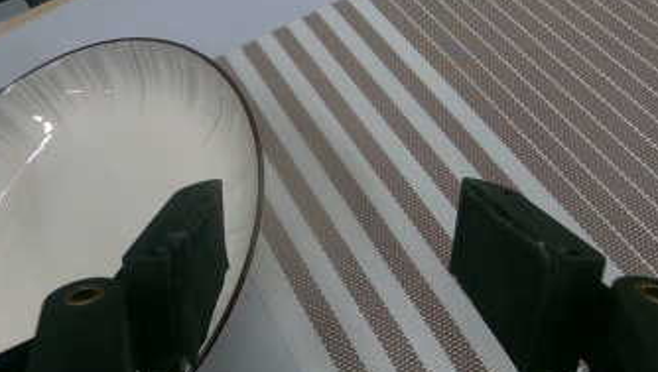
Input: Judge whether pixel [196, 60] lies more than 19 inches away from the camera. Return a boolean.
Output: False
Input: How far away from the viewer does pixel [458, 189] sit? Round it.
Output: 22 centimetres
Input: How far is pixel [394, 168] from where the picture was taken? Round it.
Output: 23 centimetres
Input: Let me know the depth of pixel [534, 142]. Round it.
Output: 23 centimetres
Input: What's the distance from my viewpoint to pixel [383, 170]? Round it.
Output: 23 centimetres
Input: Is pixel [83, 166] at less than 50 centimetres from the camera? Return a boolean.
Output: True
